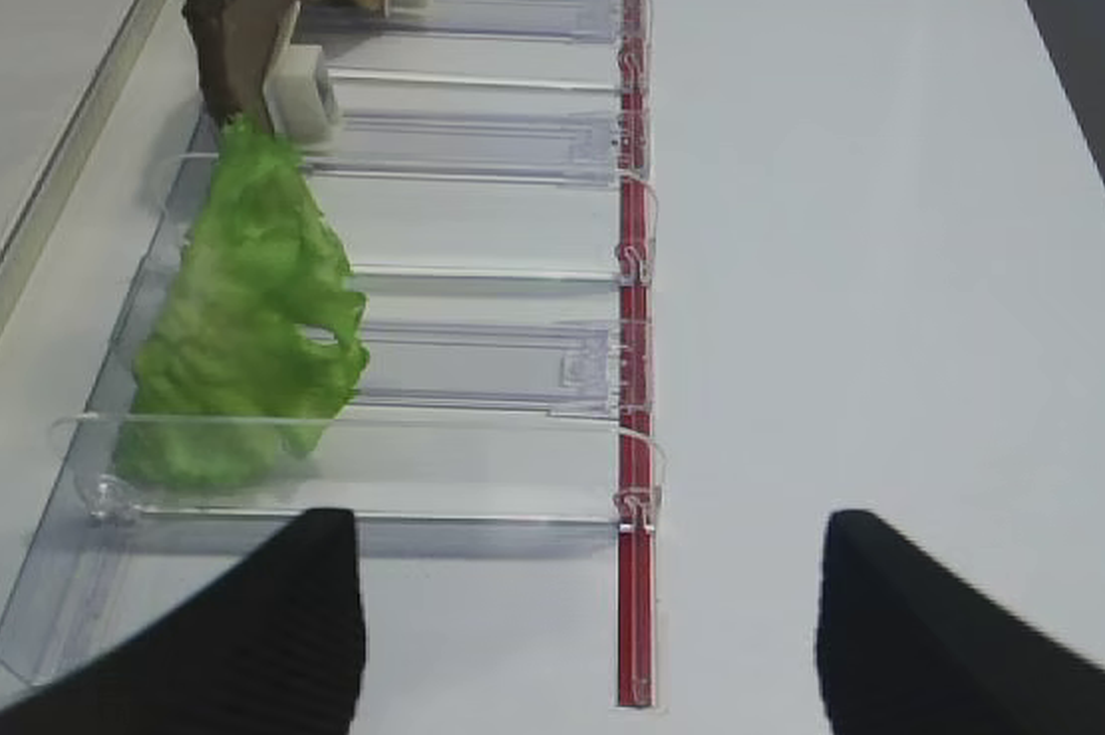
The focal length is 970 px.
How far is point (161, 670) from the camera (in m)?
0.080
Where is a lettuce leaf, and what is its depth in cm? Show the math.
Location: (243, 316)
Edge pixels: (168, 293), (365, 367)
Size in the image = sqrt((365 - 168)**2 + (367 - 293)**2) = 210 px
Physical size ~ 6.4 cm
Depth = focal length * physical size / size in the image = 970 * 6.4 / 210 = 29.6 cm
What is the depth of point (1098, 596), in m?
0.304
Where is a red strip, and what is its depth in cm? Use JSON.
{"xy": [636, 410], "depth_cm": 34.0}
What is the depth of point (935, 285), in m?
0.381
